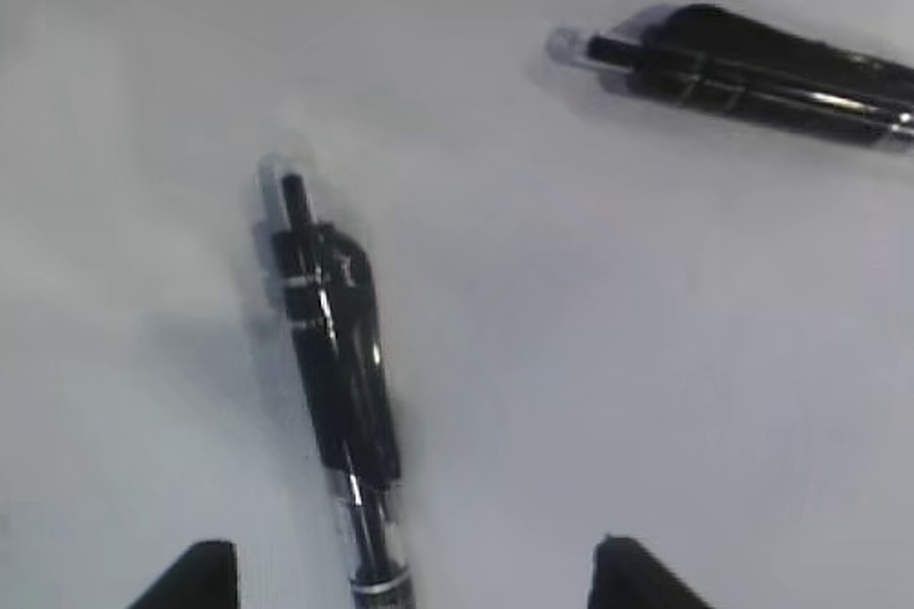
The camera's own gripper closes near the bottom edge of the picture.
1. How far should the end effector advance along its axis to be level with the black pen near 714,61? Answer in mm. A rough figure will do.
About 54 mm.
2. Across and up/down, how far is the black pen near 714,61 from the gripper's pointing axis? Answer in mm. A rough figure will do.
Move the gripper 49 mm to the right and 67 mm up.
